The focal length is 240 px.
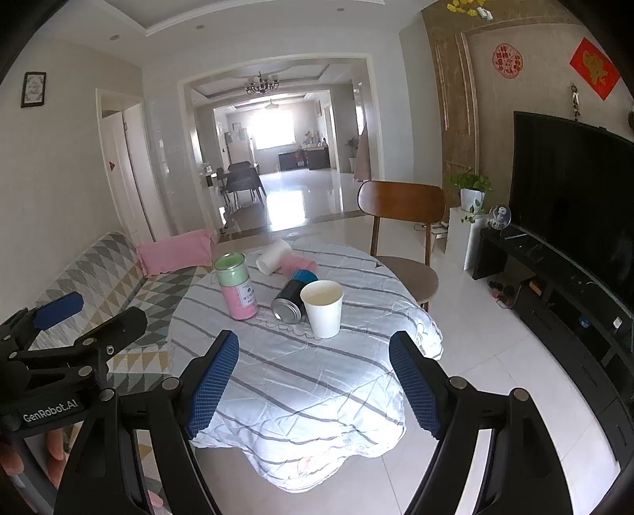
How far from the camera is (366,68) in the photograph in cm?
213.1

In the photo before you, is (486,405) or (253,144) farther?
(253,144)

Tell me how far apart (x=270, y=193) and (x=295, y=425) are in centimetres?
483.5

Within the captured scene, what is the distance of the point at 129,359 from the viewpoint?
83.4 centimetres

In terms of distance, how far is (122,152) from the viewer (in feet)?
6.121

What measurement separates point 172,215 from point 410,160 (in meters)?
3.078

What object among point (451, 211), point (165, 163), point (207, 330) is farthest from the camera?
point (165, 163)

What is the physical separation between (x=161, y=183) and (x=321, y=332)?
9.457 ft

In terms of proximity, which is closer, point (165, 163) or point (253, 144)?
point (165, 163)

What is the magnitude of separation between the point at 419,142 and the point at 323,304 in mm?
3008

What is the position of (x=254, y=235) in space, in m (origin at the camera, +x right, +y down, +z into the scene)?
(-0.767, -0.477, 3.106)

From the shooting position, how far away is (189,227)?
2.701 metres

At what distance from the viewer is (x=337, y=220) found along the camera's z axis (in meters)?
3.120

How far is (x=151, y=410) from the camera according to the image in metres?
0.065

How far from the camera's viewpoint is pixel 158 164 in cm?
223.5

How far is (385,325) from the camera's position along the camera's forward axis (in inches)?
17.08

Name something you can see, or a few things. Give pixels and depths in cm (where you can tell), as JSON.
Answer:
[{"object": "pink cup", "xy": [298, 265], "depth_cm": 57.5}, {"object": "white paper cup", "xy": [322, 307], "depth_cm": 38.3}, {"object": "round counter", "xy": [301, 372], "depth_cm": 36.8}, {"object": "blue-and-silver metal can", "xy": [294, 296]}]

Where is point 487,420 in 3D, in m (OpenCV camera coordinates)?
(0.068, 0.058, 0.063)
